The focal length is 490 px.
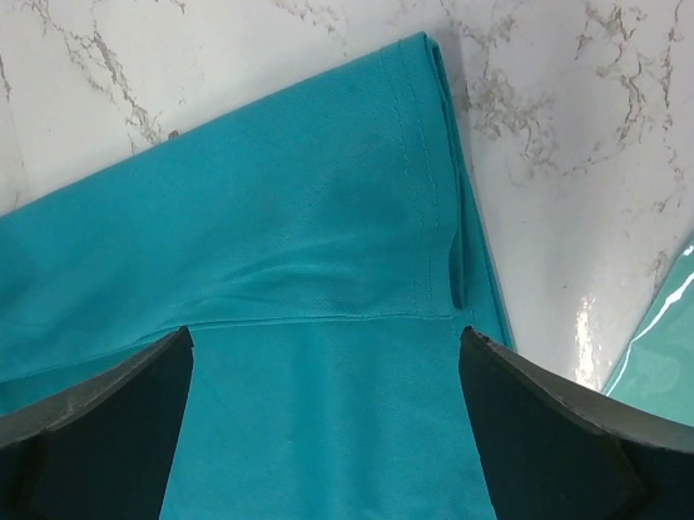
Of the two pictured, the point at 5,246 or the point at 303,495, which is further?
the point at 5,246

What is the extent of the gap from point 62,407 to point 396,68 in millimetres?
166

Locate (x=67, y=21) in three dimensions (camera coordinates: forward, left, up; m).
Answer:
(0.252, 0.146, 0.124)

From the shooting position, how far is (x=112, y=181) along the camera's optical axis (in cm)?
25.3

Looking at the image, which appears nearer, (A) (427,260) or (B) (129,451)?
(B) (129,451)

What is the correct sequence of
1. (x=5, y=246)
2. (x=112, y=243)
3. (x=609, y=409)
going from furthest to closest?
(x=5, y=246) → (x=112, y=243) → (x=609, y=409)

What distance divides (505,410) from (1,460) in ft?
0.32

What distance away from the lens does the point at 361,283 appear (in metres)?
0.22

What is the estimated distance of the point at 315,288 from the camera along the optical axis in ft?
0.73

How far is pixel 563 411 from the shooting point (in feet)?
0.28

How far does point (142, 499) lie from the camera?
107mm

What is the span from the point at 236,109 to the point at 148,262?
9.1 cm

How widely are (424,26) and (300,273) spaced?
113mm

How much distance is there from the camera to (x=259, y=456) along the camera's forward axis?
10.04 inches

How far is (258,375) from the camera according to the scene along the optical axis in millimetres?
246

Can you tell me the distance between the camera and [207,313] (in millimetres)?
245

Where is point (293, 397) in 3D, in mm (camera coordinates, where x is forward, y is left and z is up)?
(242, 27, -69)

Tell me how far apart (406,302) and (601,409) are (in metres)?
0.13

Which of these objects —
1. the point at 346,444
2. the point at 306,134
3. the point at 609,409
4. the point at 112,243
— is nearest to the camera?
the point at 609,409

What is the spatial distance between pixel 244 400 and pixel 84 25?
210 mm

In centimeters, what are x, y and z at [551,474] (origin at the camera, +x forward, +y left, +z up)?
(8.8, -3.7, -3.9)

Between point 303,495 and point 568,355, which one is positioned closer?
point 568,355

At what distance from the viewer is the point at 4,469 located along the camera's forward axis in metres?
0.06
